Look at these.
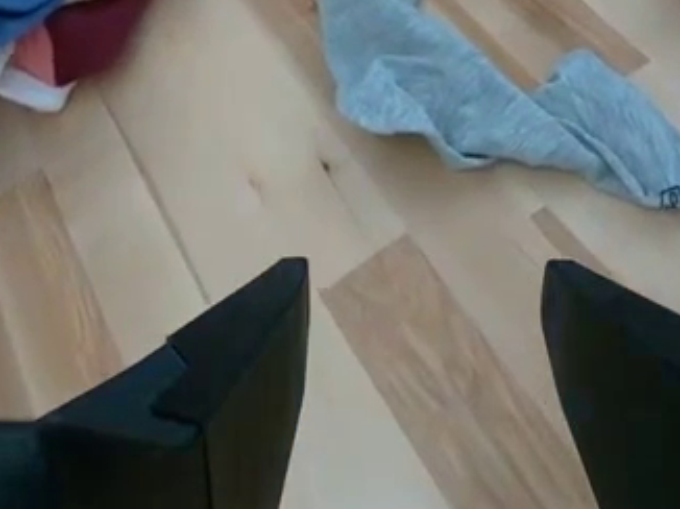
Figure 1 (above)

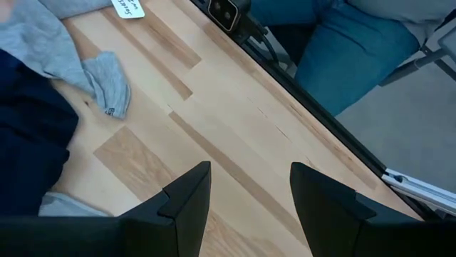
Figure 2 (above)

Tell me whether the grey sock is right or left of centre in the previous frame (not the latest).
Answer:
Right.
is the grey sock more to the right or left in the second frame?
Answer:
Left.
